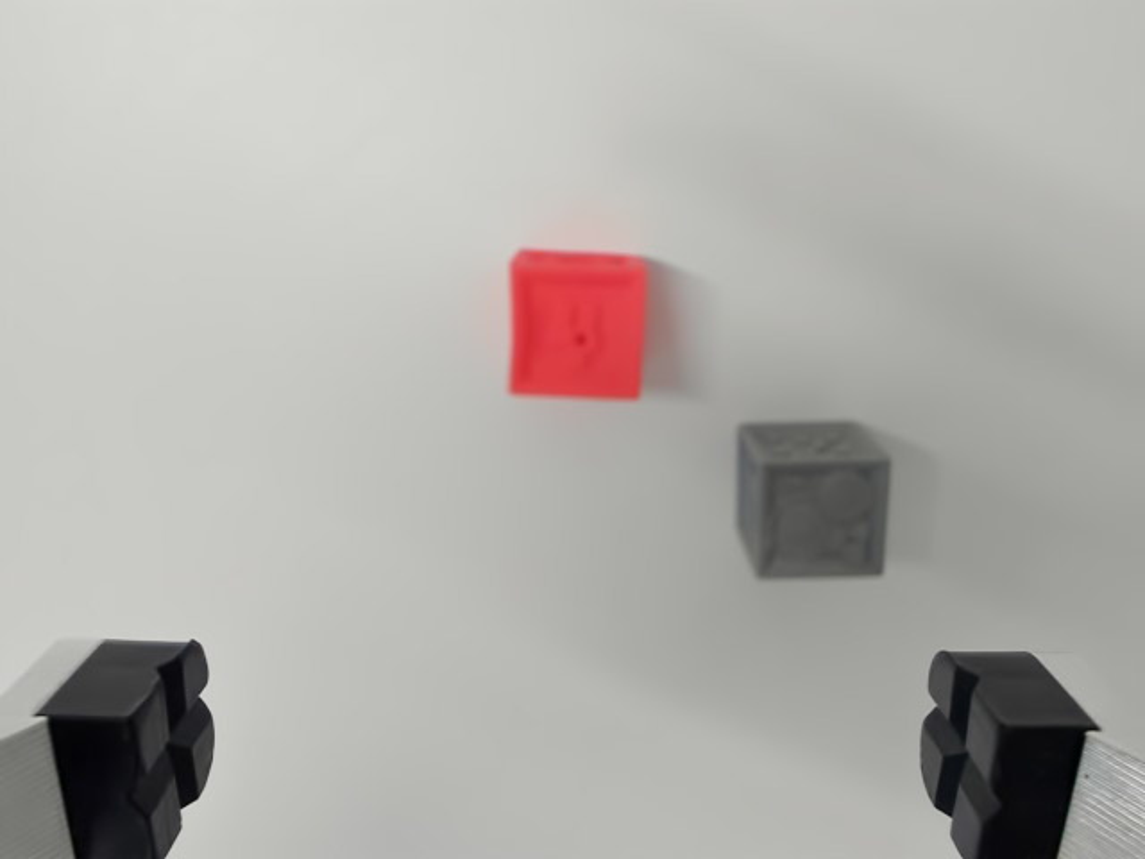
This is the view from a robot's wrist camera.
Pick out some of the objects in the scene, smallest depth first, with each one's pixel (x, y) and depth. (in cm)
red cube: [578, 319], 36.0 cm
gray cube: [814, 496], 37.7 cm

